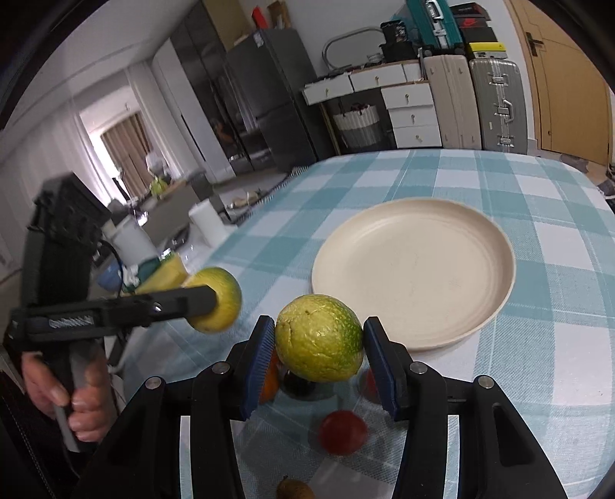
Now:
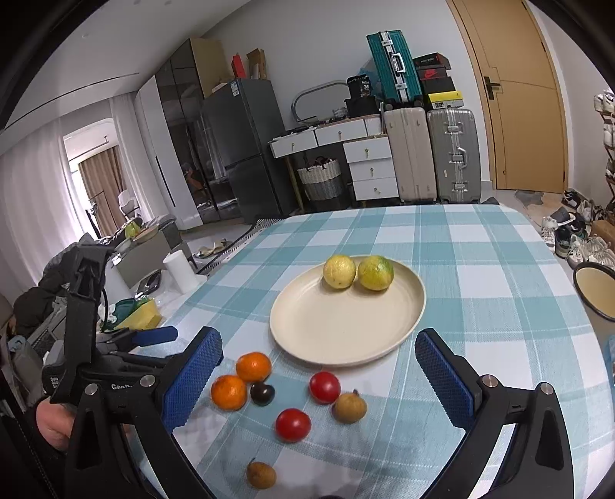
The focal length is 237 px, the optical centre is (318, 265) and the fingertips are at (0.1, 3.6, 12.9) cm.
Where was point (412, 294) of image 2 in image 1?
[491, 250]
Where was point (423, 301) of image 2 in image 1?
[510, 260]
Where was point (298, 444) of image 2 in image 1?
[347, 456]
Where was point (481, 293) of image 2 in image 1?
[565, 261]
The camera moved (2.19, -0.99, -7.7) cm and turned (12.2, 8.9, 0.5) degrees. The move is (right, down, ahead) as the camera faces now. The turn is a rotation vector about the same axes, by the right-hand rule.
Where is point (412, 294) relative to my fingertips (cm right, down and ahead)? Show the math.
Match in image 1: (491, 250)
Lens distortion: too large to triangulate
Depth: about 29.2 cm
Right of the camera: about 12.3 cm
Down from the camera: about 3.7 cm
Offset = (right, down, depth) - fingertips = (12.3, 3.7, 29.2) - (0.1, 3.6, 12.9) = (12.2, 0.1, 16.3) cm
Between the fingers? no
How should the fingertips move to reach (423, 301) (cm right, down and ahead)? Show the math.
Match in image 1: (510, 260)
Lens distortion: too large to triangulate
Depth: about 25.6 cm
Right of the camera: about 12.2 cm
Down from the camera: about 4.2 cm
Offset = (right, down, depth) - fingertips = (12.2, 4.2, 25.6) - (0.1, 3.6, 12.9) = (12.1, 0.6, 12.7) cm
Between the fingers? no
